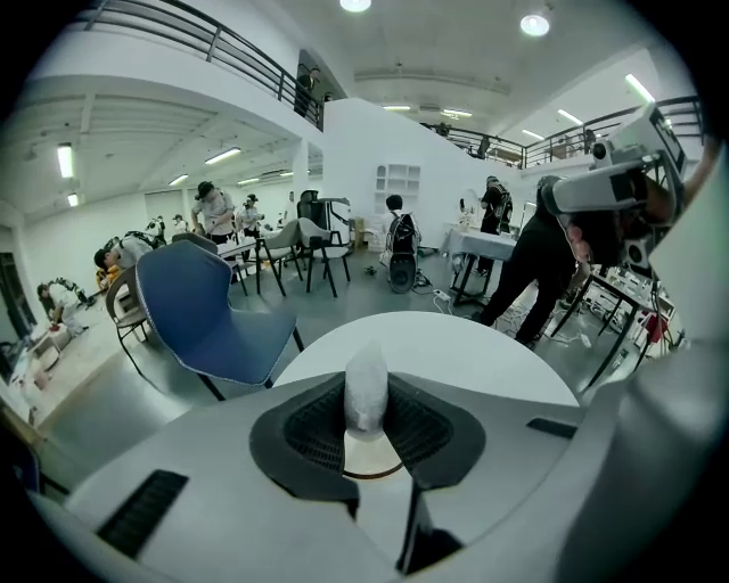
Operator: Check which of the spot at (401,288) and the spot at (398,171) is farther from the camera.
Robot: the spot at (398,171)
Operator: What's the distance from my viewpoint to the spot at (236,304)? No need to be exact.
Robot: 1.8 m
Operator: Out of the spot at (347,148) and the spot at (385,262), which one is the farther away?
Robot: the spot at (347,148)
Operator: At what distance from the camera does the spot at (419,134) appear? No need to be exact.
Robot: 3.4 m
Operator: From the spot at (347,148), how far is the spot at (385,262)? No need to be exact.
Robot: 3.6 m
